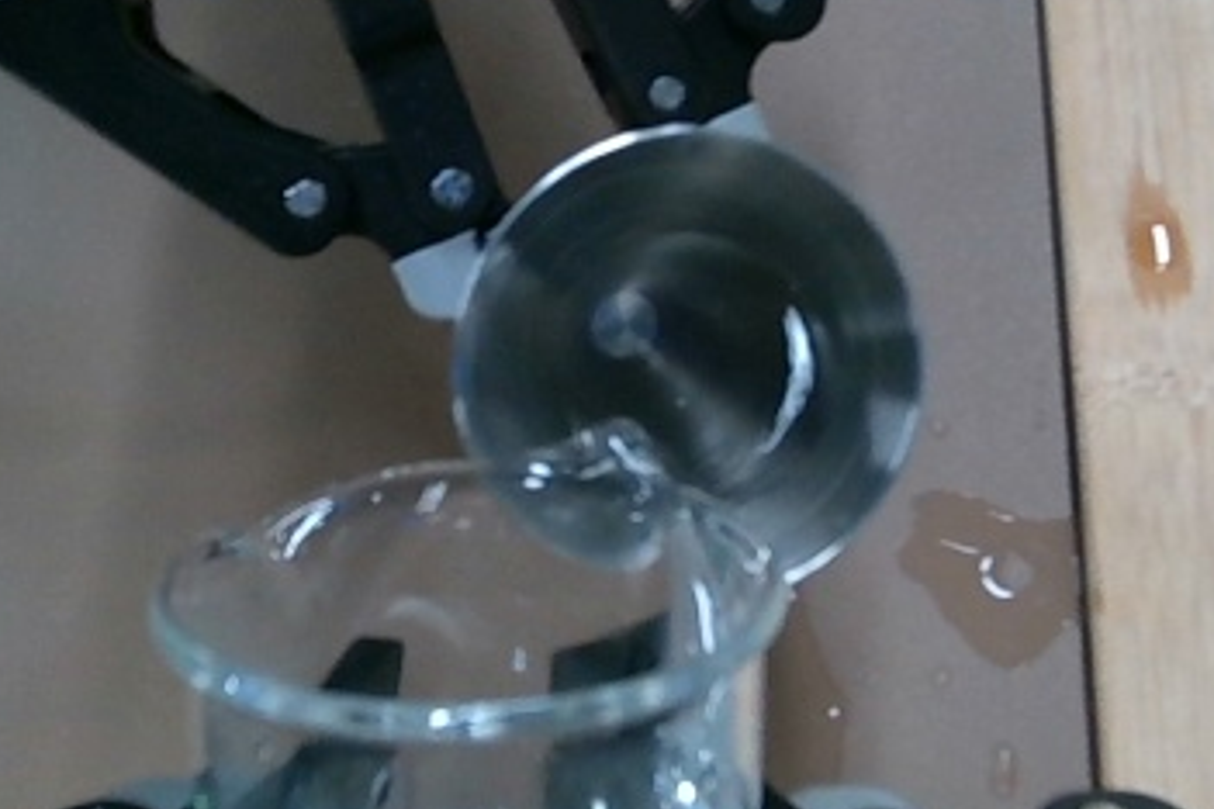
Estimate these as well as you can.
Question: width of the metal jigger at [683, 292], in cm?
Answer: 5.4

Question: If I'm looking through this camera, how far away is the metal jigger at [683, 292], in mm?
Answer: 161

